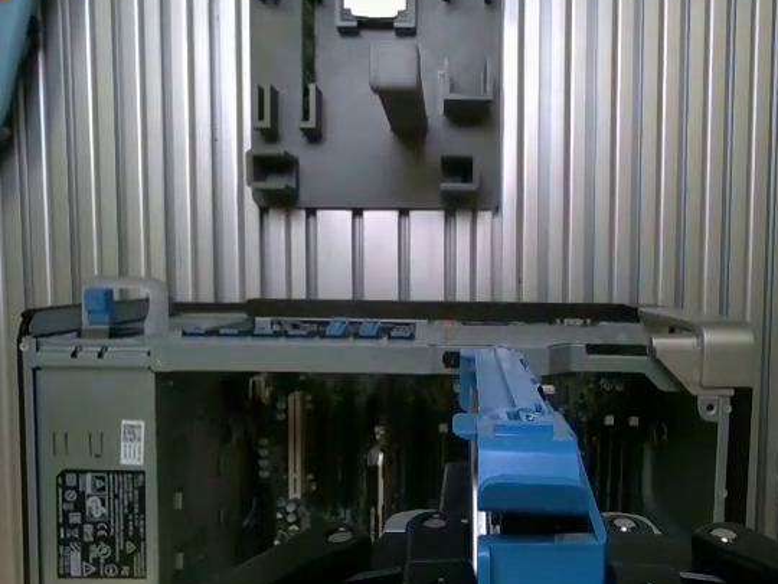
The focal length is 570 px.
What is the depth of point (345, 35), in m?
0.47
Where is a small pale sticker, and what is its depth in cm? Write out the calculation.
Location: (133, 428)
Endpoints: (131, 421), (131, 465)
Span in pixels = 465 - 421 = 44 px
Actual span ≈ 2.5 cm
Distance = focal length * actual span / span in pixels = 570 * 2.5 / 44 = 32.4 cm
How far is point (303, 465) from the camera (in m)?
0.47
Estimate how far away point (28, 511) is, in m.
0.32
